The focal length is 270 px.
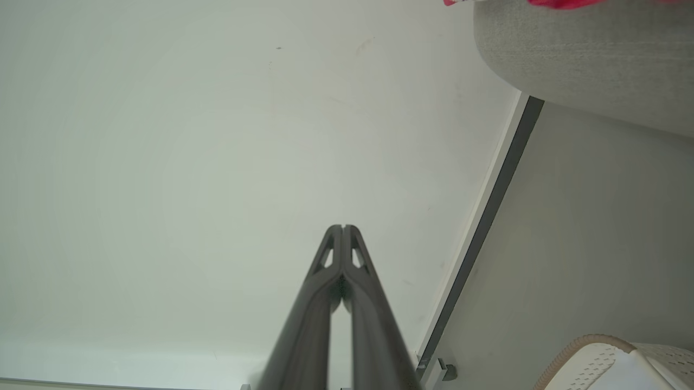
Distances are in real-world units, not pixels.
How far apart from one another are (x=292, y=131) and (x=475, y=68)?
412mm

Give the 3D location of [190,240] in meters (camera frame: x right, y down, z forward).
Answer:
(-0.422, 0.066, 0.719)

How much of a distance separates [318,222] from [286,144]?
220 mm

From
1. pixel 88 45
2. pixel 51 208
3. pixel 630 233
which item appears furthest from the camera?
pixel 51 208

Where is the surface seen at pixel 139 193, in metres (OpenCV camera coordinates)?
(-0.503, -0.054, 0.637)

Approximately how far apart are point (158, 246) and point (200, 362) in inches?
22.14

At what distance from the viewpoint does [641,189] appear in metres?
0.398

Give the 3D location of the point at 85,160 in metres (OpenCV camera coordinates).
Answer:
(-0.590, -0.126, 0.583)

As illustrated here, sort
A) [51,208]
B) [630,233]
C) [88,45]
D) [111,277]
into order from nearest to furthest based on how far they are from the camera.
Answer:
1. [630,233]
2. [88,45]
3. [51,208]
4. [111,277]

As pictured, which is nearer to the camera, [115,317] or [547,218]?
[547,218]

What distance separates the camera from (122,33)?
47.1cm

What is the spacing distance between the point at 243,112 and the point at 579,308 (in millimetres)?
777

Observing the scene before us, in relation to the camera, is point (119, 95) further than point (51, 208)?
No

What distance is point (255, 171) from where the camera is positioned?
24.97 inches

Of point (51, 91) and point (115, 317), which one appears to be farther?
point (115, 317)

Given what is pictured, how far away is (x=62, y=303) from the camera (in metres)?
0.789

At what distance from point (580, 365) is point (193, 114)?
2.671 feet

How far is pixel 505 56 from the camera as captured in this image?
273mm

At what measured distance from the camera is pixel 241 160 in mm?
618

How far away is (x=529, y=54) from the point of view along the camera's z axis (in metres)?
0.237

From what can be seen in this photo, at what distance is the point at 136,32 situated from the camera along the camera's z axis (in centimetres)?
47.4

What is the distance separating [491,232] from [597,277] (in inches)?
12.00

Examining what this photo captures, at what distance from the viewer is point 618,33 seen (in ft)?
0.497
